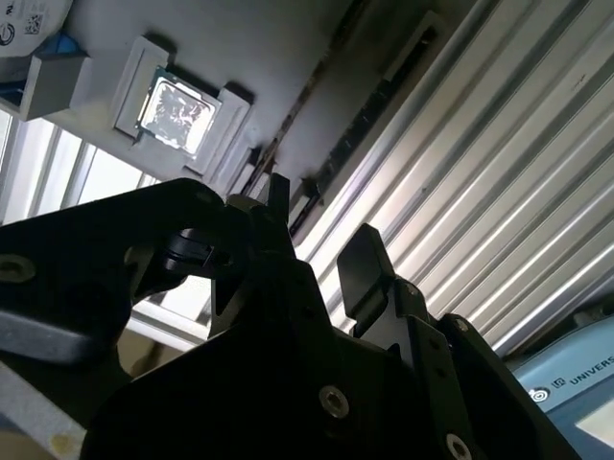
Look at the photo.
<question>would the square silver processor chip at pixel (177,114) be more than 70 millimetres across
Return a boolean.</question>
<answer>false</answer>
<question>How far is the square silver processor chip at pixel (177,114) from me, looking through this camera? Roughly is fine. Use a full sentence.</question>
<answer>The distance between the lens and the square silver processor chip at pixel (177,114) is 20 centimetres.</answer>
